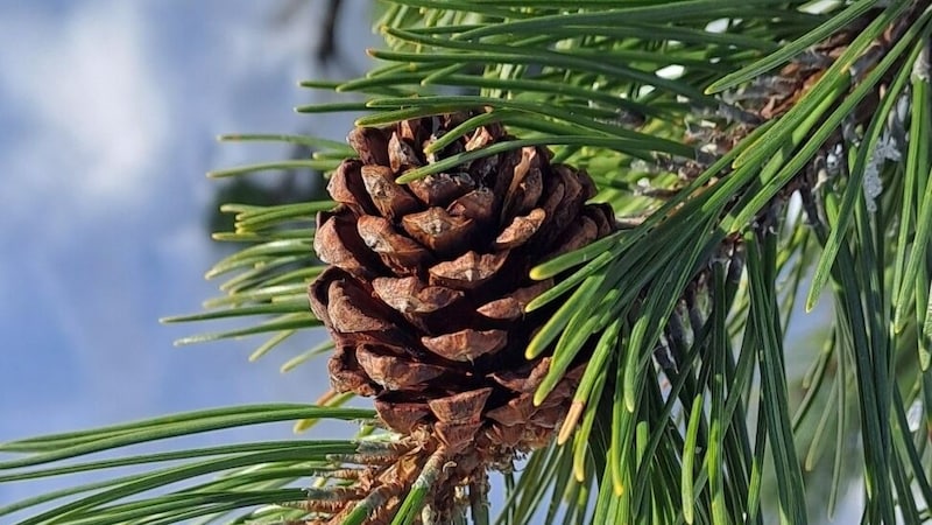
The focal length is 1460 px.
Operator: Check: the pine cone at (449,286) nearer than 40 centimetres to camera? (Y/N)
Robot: Y
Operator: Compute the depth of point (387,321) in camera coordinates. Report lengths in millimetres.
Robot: 248 millimetres
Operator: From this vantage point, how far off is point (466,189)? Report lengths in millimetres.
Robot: 247 millimetres
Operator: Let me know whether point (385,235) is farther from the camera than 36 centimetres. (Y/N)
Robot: N
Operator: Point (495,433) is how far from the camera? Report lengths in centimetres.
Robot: 24.9 centimetres
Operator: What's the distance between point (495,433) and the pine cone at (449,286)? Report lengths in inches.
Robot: 1.1 inches
